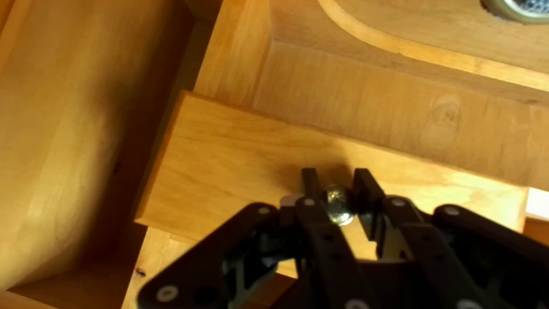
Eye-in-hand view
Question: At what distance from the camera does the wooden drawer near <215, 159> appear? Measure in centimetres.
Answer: About 18.1 centimeters

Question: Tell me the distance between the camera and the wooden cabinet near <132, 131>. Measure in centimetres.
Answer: About 33.1 centimeters

